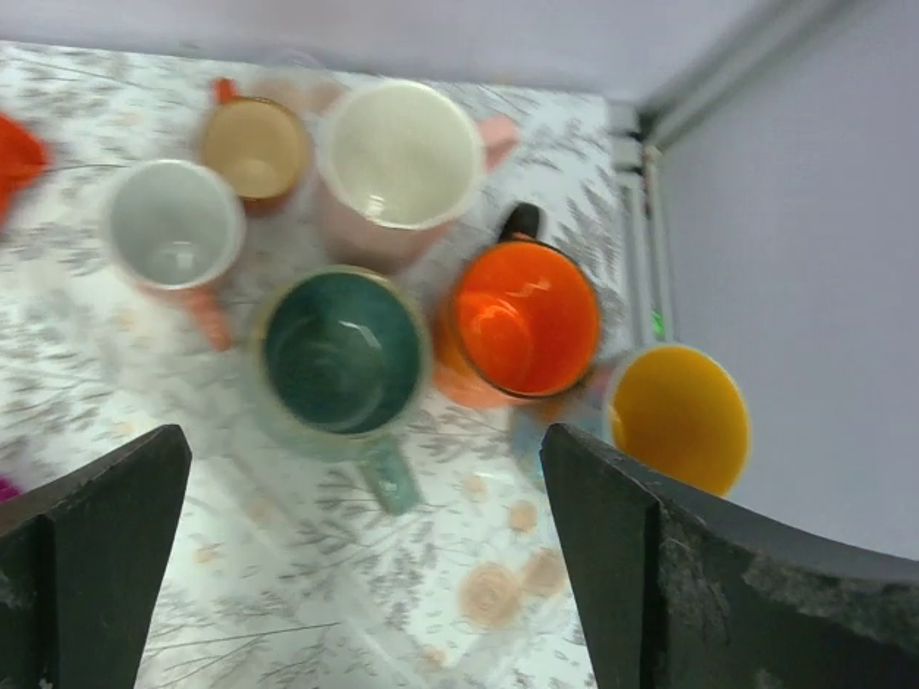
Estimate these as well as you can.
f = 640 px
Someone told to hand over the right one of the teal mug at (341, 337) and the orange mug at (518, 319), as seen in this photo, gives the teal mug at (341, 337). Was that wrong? Yes
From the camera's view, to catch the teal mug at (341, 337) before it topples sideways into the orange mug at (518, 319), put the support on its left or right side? Right
